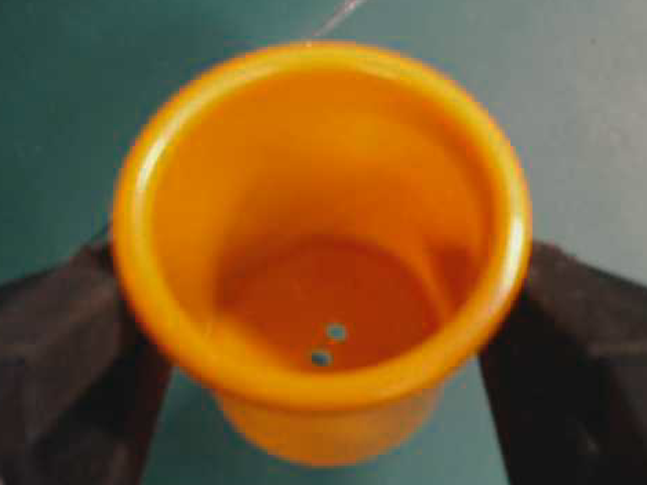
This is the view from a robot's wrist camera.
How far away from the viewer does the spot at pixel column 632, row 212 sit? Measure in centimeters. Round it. Around 20 centimeters.
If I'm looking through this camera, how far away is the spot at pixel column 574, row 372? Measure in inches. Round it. Roughly 4 inches from the viewpoint.
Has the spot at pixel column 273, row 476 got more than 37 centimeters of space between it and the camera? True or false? false
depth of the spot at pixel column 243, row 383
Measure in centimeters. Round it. The depth is 11 centimeters.
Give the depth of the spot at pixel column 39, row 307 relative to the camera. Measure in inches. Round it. 4 inches from the camera.
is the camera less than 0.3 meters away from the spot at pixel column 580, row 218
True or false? true
